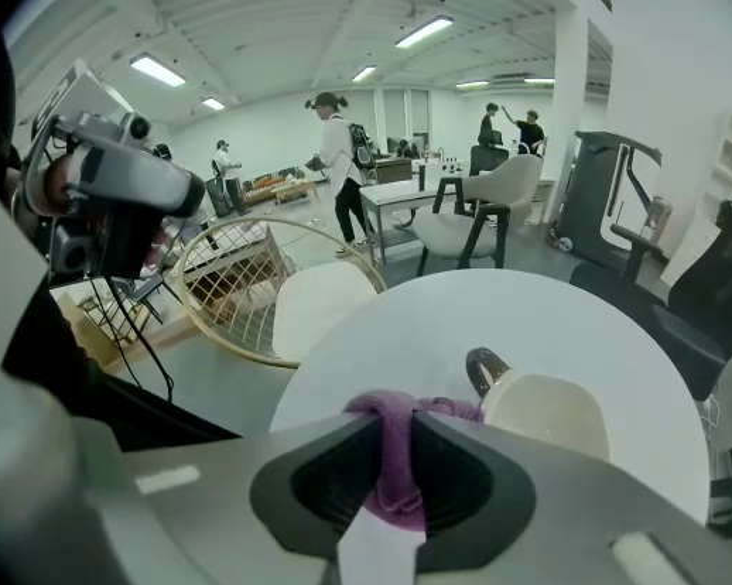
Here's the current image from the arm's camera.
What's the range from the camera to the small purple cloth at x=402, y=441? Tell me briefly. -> 0.094 m or so.
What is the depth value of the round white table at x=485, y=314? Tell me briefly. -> Approximately 0.254 m.
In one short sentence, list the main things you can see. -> I can see a round white table, a purple cloth, a cream mug, several chairs, desks, a treadmill-like machine and a few people.
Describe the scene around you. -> You are in a large, bright room with white walls, ceiling lights and several people standing in the background. Your gripper is holding a purple cloth over a round white table that also has a cream mug with a dark handle on it. Around the table are chairs, desks and other furniture, and another piece of robotic equipment is visible on the left.
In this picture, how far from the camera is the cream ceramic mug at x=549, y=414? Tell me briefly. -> I'd say 0.095 m.
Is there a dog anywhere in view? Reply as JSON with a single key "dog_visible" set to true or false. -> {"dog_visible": false}
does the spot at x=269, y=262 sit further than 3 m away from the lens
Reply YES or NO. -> NO
